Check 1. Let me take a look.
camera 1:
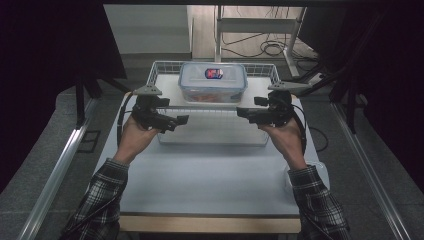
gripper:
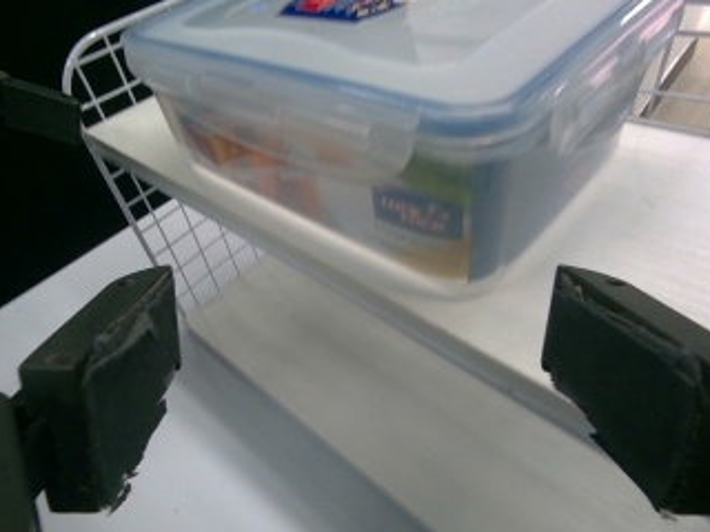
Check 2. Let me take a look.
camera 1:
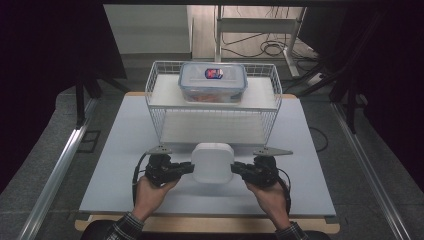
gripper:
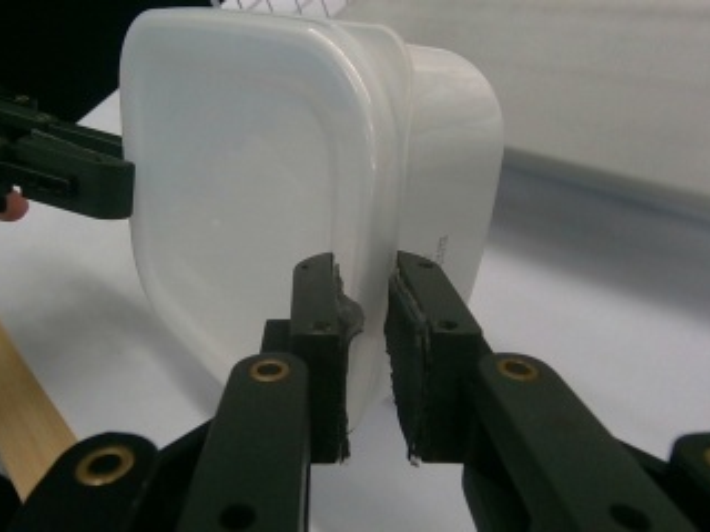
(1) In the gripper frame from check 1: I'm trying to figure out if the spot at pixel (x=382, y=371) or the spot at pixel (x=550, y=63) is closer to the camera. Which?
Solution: the spot at pixel (x=550, y=63)
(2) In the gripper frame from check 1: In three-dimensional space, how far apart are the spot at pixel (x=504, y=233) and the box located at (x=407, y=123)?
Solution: roughly 5.0 centimetres
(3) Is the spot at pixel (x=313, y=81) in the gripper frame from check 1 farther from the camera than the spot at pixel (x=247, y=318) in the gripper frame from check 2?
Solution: no
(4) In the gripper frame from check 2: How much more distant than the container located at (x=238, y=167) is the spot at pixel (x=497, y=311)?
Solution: roughly 6.2 centimetres
